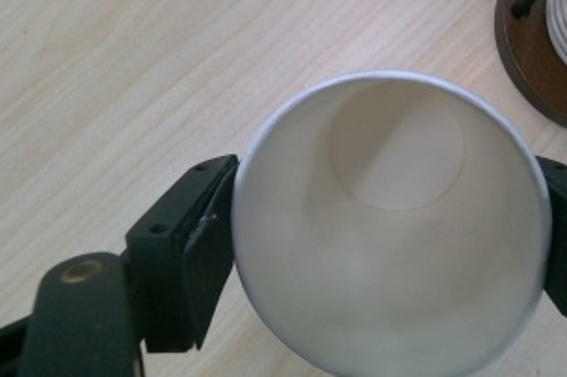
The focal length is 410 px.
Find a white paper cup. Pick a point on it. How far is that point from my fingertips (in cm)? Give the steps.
Where the fingertips would meet: at (371, 181), depth ≈ 11.4 cm
White paper cup: at (393, 205), depth ≈ 12.5 cm
Forward = object depth − fingertip depth = 12.5 − 11.4 = 1.1 cm
Right of the fingertips ≈ 0.8 cm
Down from the fingertips ≈ 0.8 cm
Total distance = √(forward² + right² + down²) = √(1.1² + 0.8² + 0.8²) = 1.6 cm
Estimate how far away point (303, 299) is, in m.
0.092
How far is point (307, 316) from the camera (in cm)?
9.0
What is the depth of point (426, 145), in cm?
11.4
